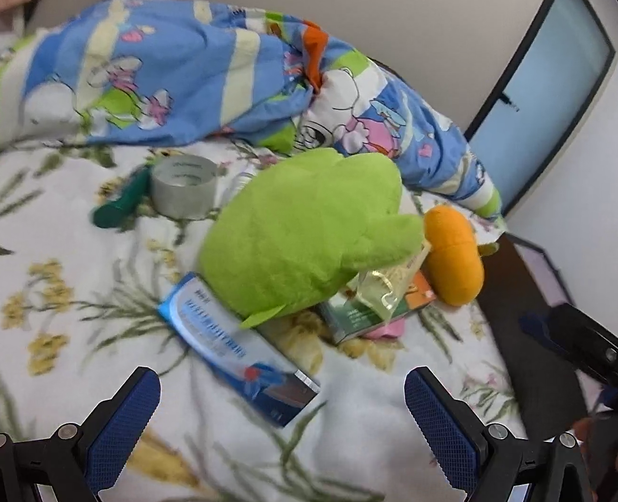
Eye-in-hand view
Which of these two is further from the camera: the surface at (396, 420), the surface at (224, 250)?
the surface at (396, 420)

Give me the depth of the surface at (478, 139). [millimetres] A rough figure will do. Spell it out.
one thousand three hundred ninety-nine millimetres

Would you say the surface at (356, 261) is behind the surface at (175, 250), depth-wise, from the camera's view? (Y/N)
N

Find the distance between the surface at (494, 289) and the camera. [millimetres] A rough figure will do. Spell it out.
four hundred two millimetres

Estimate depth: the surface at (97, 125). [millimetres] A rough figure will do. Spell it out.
three hundred forty-eight millimetres

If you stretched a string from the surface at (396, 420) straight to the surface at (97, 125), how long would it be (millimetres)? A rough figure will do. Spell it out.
five hundred seventy-four millimetres

